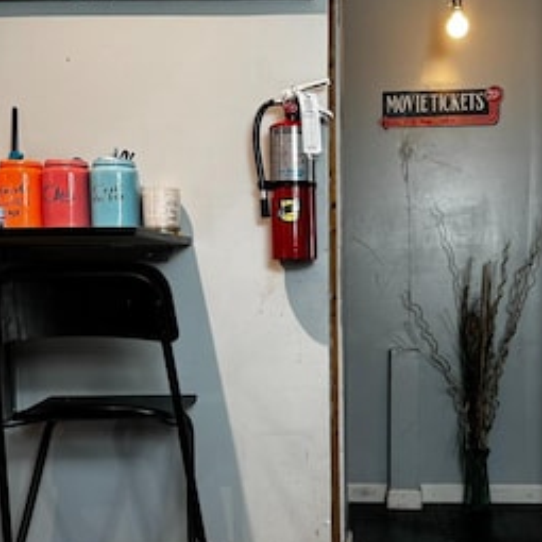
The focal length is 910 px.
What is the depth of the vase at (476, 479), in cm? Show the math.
Edge pixels: (475, 447), (477, 512)
True span ≈ 31.3 cm
Span in the image = √((477 - 475)² + (512 - 447)²) = 65 px
Depth = focal length × true span / span in the image = 910 × 31.3 / 65 = 438.2 cm
